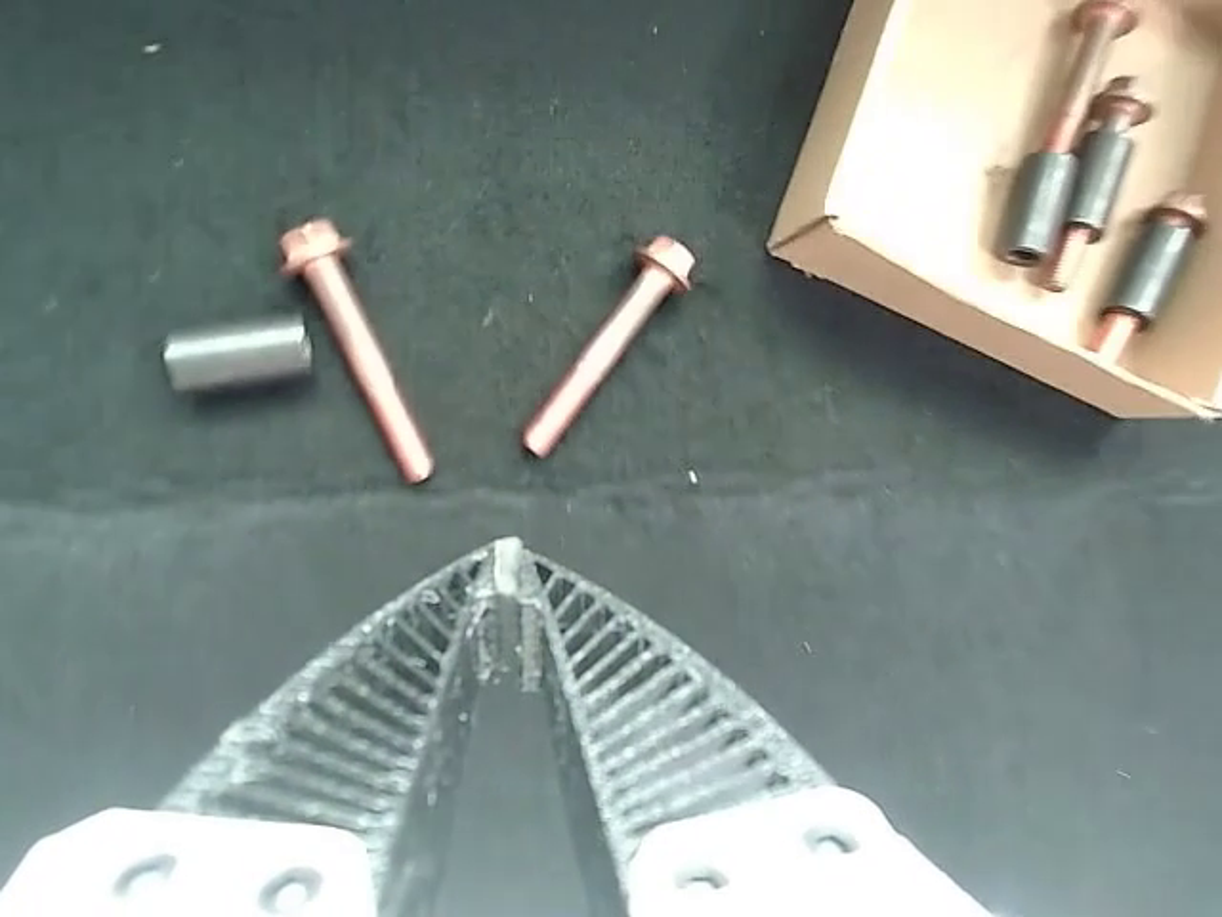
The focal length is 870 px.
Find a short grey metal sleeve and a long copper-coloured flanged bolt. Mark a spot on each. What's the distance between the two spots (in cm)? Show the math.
Short grey metal sleeve: pixel (239, 356), depth ≈ 21.7 cm
Long copper-coloured flanged bolt: pixel (358, 348), depth ≈ 22.1 cm
Offset across the image ≈ 2.8 cm
Depth offset = 22.1 - 21.7 = 0.4 cm
Straight-line distance = sqrt(offset across the image^2 + depth offset^2) = sqrt(2.8^2 + 0.4^2) = 2.8 cm
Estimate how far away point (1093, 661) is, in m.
0.279
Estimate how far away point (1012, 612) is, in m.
0.274
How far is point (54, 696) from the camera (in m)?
0.215
